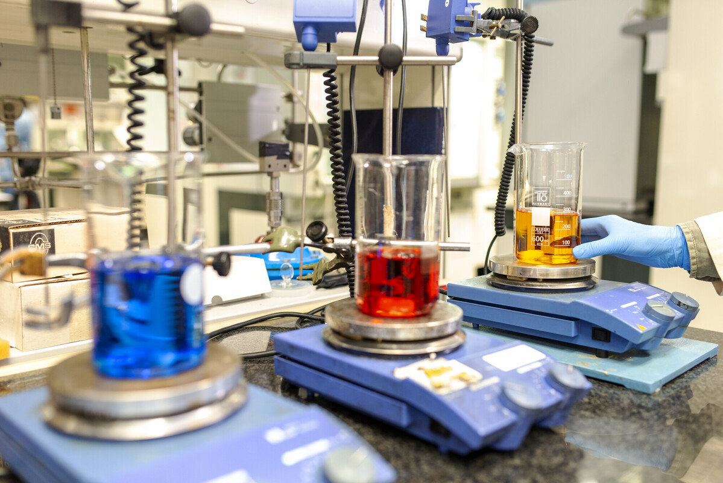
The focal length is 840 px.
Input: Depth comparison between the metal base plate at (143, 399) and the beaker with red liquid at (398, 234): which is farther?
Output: The beaker with red liquid
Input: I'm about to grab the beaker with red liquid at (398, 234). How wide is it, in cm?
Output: About 7.4cm
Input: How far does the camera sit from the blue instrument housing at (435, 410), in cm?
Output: About 61.8cm
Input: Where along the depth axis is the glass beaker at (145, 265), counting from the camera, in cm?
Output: About 60.8cm
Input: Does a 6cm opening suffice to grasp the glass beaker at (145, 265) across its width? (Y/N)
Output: N
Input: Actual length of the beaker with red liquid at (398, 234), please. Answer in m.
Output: About 0.143m
